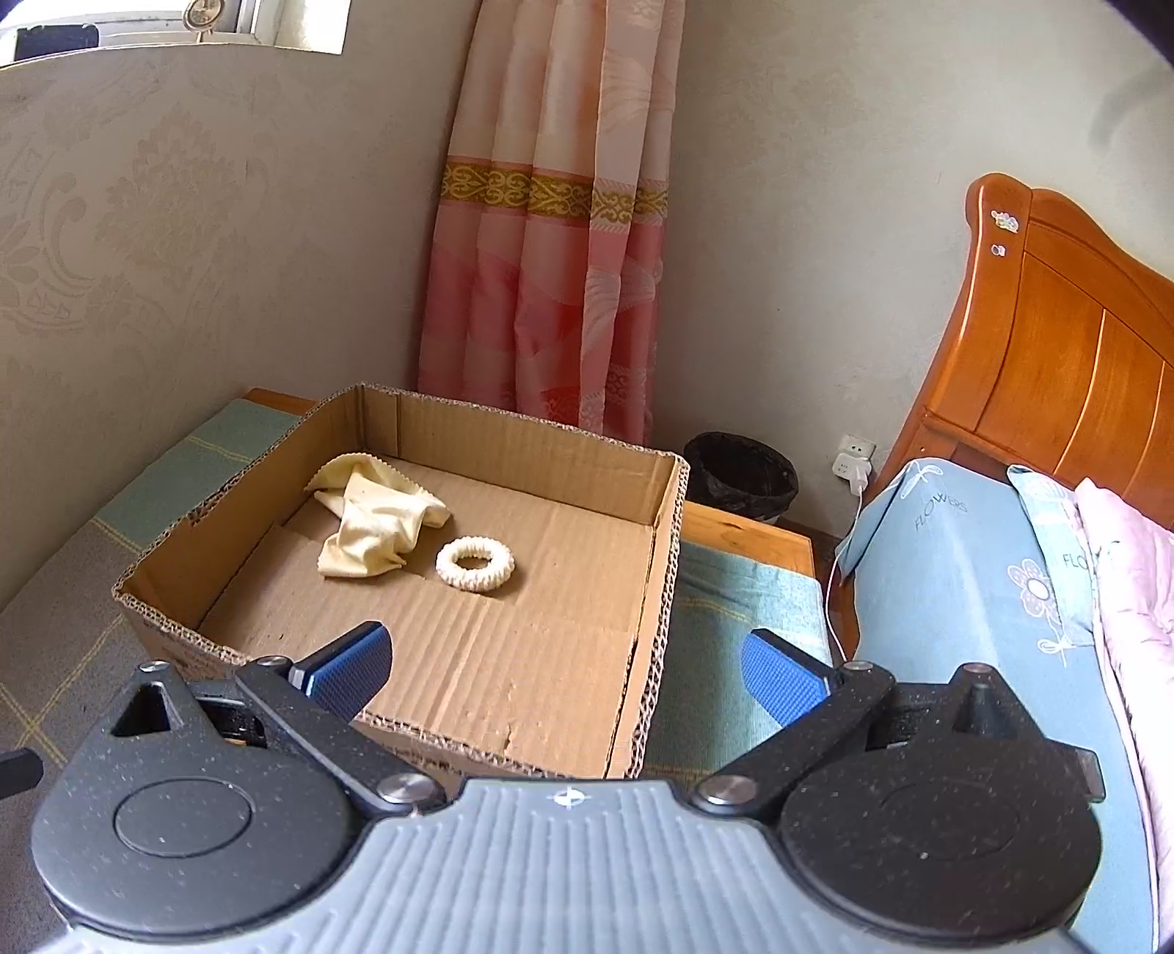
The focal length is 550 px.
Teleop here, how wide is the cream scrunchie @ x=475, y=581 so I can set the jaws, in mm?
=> 47 millimeters
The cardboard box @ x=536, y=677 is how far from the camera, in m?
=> 0.278 meters
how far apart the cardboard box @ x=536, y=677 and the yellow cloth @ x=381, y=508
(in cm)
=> 14.0 centimeters
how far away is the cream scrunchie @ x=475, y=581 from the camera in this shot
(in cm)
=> 31.5 centimeters
